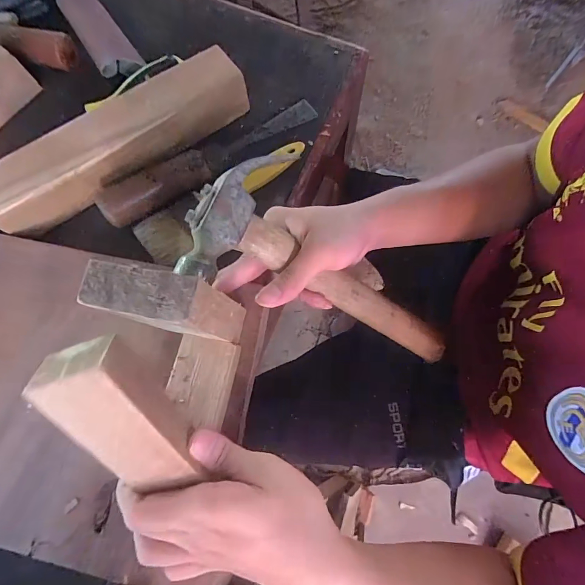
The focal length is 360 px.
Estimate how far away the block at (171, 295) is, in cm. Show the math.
Opposite edges: (83, 274), (242, 322)
Real size across the line of sight ≈ 11.0 cm
Size in the image = sqrt((242 - 83)^2 + (322 - 274)^2) = 166 px
Distance from the camera = focal length * real size / size in the image = 360 * 11.0 / 166 = 23.9 cm
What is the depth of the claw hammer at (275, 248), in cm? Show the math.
Opposite edges: (181, 258), (444, 349)
Real size across the line of sight ≈ 24.0 cm
Size in the image = sqrt((444 - 181)^2 + (349 - 258)^2) = 278 px
Distance from the camera = focal length * real size / size in the image = 360 * 24.0 / 278 = 31.1 cm
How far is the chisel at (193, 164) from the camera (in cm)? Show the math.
Opposite edges: (101, 213), (318, 115)
Real size across the line of sight ≈ 22.4 cm
Size in the image = sqrt((318 - 101)^2 + (213 - 115)^2) = 238 px
Distance from the camera = focal length * real size / size in the image = 360 * 22.4 / 238 = 33.9 cm
